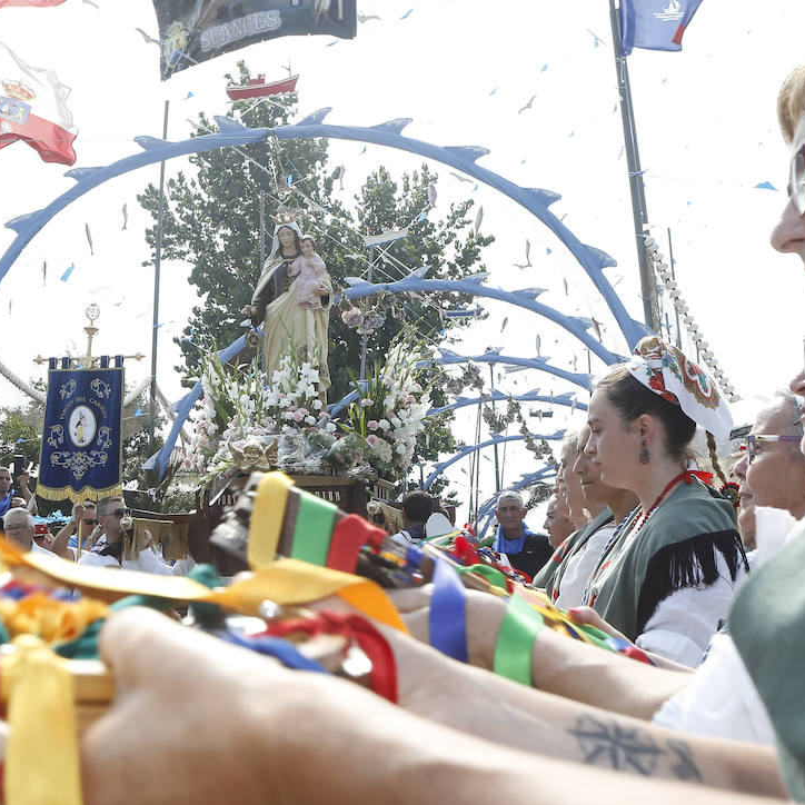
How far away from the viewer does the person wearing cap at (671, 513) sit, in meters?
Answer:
Around 2.86 m.
